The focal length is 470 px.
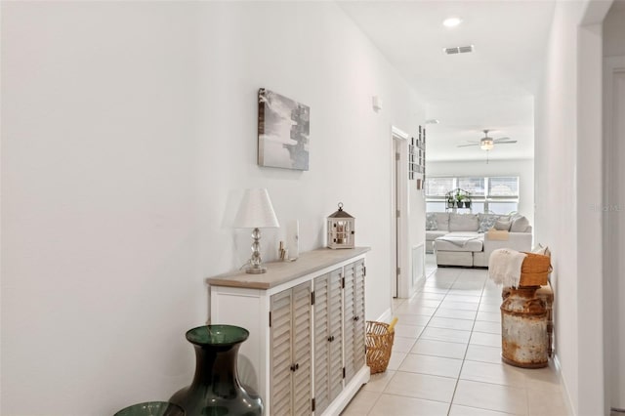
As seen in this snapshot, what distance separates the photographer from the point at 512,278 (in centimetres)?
347

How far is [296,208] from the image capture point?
2.89 metres

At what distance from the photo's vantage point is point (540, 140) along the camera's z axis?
527 cm

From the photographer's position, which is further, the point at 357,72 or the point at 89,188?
the point at 357,72

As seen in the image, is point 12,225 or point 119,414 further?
point 119,414

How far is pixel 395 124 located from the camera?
532 cm

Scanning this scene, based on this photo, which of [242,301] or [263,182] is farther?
[263,182]

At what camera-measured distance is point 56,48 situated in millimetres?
1386

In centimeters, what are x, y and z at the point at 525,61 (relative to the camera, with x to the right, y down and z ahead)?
(222, -153, 490)

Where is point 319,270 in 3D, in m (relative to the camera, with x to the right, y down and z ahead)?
(0.04, 0.32, 2.44)

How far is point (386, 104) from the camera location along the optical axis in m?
4.92

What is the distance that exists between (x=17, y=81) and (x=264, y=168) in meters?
1.35

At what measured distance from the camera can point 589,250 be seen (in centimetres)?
237

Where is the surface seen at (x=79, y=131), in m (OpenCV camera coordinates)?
(-0.72, -0.24, 1.46)

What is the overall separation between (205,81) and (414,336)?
318cm

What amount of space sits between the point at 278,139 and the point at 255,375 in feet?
4.10

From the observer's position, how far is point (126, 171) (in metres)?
1.63

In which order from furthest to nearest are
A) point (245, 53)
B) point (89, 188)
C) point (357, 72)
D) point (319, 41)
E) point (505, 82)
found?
point (505, 82) > point (357, 72) > point (319, 41) > point (245, 53) > point (89, 188)

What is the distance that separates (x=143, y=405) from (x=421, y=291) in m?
5.29

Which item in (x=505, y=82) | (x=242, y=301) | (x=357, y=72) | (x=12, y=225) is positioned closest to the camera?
(x=12, y=225)

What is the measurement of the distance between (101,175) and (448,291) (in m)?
5.68

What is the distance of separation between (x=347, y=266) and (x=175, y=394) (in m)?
1.34

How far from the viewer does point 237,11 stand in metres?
2.28
